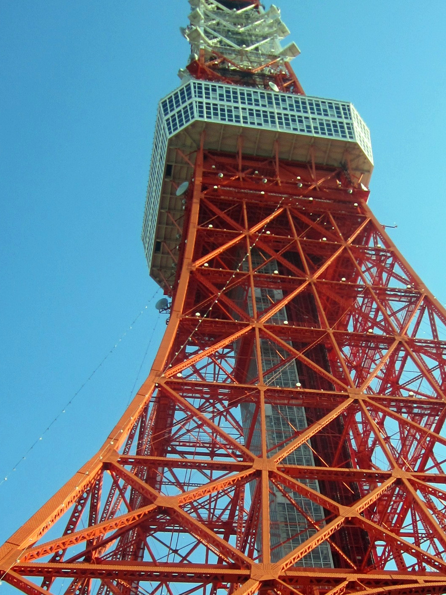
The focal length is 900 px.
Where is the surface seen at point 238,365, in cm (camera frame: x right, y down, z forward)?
(52, 233, 3102)

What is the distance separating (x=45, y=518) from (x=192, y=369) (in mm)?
9903

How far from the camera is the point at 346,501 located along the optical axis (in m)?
26.7

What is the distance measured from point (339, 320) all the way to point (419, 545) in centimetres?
768

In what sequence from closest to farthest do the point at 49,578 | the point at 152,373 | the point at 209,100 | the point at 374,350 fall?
the point at 49,578
the point at 152,373
the point at 374,350
the point at 209,100

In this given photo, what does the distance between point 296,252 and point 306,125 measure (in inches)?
184

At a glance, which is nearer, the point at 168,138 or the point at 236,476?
the point at 236,476

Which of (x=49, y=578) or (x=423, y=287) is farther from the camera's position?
(x=423, y=287)

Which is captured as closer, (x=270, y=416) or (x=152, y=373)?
(x=152, y=373)

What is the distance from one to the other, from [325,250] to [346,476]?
12.6m

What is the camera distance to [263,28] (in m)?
41.9

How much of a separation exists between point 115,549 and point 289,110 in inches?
652

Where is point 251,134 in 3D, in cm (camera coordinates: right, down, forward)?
(101, -565, 3203)

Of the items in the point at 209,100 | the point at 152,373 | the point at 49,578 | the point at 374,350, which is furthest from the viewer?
the point at 209,100

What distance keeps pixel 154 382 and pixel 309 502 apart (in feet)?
22.8

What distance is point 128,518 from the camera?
54.8 feet

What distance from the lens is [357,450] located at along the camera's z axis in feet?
85.6

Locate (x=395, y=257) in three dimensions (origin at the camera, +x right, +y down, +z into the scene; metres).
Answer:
(5.63, -1.31, 29.26)

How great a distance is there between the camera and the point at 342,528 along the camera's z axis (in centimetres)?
2557

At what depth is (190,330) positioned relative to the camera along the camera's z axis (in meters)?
27.5

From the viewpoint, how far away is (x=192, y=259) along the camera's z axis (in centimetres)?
2790

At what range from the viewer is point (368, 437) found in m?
26.1

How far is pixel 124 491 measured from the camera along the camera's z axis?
21.6 meters
